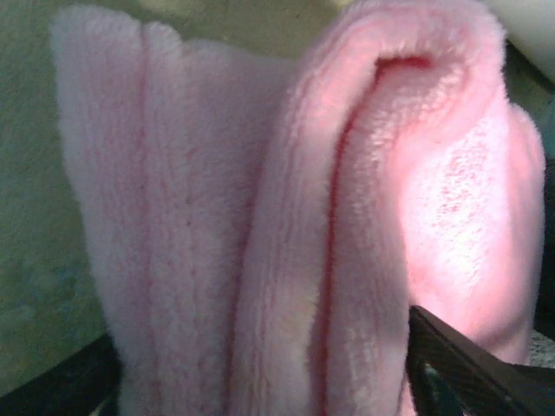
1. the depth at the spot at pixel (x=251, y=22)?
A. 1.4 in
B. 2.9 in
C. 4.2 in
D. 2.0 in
C
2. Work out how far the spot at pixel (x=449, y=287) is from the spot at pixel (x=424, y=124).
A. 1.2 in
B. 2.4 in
B
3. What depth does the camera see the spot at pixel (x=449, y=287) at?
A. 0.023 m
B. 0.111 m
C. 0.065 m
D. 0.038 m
B
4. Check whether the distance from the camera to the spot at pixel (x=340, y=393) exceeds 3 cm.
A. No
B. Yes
B
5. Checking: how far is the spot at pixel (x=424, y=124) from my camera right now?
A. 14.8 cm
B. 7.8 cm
B
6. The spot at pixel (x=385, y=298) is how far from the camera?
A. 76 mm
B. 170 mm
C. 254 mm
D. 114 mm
A
